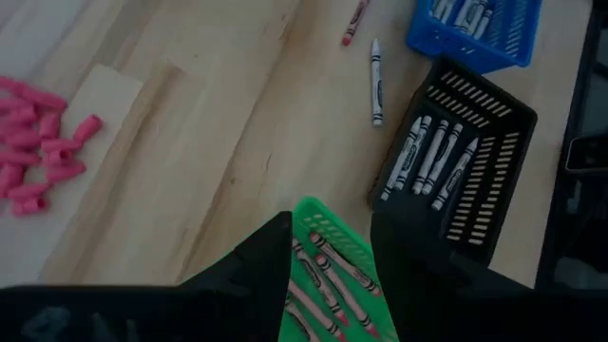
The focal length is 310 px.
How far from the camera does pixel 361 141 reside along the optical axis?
0.30 m

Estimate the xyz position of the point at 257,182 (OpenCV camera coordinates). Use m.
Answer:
(-0.042, 0.008, 0.272)

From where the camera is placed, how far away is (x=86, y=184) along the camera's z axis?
0.24m

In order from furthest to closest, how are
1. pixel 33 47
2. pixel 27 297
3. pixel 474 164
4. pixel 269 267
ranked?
pixel 474 164, pixel 33 47, pixel 269 267, pixel 27 297

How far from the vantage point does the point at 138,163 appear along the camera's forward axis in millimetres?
254

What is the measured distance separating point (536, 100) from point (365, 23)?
22.0 cm

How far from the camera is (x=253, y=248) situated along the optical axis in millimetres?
75

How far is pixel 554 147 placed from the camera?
13.69 inches

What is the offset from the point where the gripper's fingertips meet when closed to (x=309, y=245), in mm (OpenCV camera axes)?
(-7, 44, 160)

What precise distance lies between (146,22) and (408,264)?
0.987 ft

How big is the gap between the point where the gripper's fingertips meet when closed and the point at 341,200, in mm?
178

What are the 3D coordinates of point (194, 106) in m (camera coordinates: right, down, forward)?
(-0.098, -0.059, 0.270)

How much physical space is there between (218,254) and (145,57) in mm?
182

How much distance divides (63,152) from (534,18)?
0.43 m

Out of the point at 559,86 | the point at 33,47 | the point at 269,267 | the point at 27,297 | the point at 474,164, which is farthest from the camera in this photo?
the point at 559,86

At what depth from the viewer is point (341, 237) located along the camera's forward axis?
241 millimetres

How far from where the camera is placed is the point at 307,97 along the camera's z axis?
0.962 feet

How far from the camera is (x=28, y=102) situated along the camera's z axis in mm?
235

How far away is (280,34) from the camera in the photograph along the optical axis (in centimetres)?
29.7

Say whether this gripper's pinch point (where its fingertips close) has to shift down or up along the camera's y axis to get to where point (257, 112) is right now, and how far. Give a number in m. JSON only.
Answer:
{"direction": "up", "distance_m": 0.075}

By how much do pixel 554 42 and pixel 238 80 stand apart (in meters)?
0.38

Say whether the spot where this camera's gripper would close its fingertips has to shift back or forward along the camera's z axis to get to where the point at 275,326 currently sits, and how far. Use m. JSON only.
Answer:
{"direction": "back", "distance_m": 0.033}

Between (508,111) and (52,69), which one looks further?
(508,111)

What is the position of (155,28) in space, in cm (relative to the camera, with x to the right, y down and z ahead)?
(-13.4, -12.9, 27.2)

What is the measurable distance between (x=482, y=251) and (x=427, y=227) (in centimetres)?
5.1

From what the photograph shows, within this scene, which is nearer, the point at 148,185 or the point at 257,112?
the point at 148,185

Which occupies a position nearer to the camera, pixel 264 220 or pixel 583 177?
pixel 264 220
